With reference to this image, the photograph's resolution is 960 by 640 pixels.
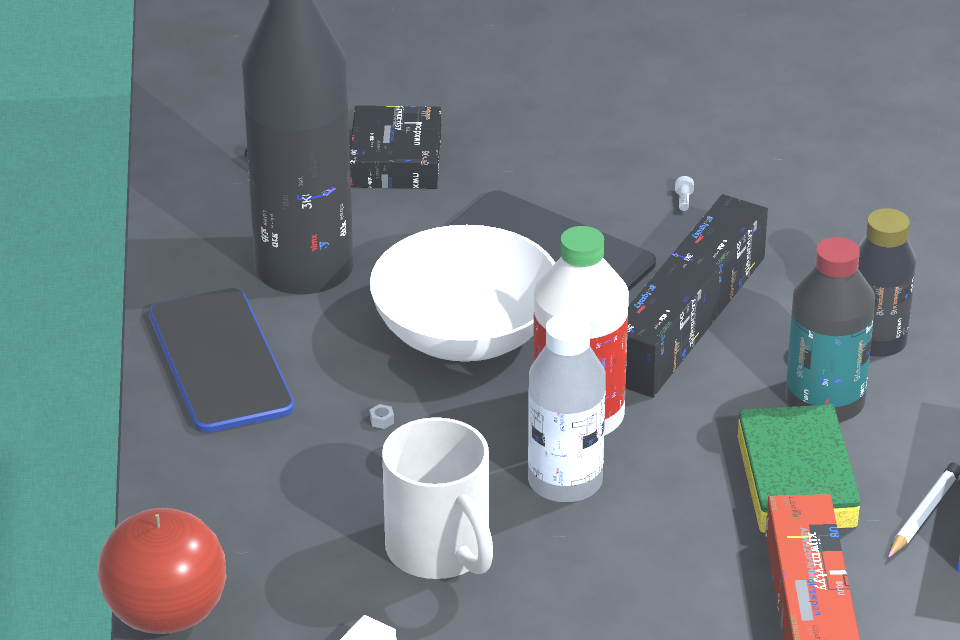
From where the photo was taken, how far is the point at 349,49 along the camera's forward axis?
8.342ft

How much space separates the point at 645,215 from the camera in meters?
2.353

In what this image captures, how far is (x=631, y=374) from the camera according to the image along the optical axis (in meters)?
2.172

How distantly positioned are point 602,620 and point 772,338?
33.1 centimetres

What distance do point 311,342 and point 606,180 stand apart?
12.06 inches

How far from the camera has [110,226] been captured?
3747 mm

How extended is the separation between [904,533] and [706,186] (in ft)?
1.429

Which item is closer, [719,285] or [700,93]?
[719,285]

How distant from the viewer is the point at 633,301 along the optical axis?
7.172ft

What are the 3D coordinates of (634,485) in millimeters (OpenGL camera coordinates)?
(108, -116, -2100)

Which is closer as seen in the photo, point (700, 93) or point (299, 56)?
point (299, 56)

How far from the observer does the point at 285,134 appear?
2184mm

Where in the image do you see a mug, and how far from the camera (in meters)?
[437,499], 1.981 meters

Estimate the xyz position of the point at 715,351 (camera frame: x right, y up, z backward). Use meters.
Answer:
(0.174, -0.023, -2.218)

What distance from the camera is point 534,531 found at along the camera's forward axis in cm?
206.3

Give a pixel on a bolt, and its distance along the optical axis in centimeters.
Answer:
(684, 191), 235.8 centimeters

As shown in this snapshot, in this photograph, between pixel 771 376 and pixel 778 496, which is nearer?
pixel 778 496

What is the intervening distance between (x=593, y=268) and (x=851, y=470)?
227 mm

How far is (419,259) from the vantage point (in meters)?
2.260
